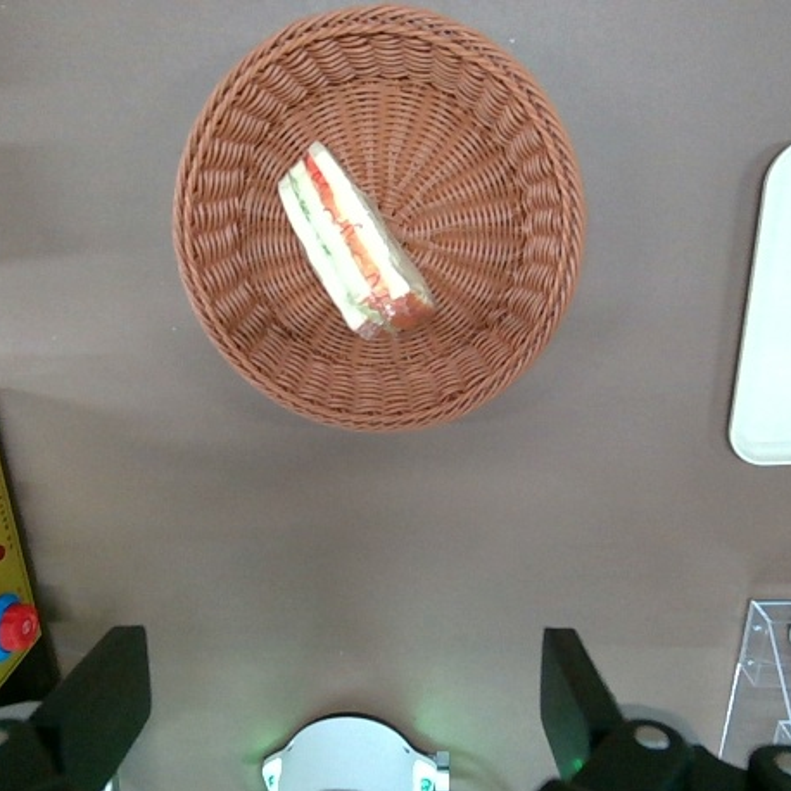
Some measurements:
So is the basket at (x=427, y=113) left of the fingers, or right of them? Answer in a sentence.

Relative to my fingers, the basket at (x=427, y=113) is on my right.

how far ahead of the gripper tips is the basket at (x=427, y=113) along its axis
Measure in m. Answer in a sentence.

Only counting the approach direction, the basket at (x=427, y=113) is forward of the fingertip plane by 0.366 meters.

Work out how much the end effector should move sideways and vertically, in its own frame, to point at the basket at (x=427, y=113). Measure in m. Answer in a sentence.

Move the gripper 0.034 meters to the right and 0.222 meters up.

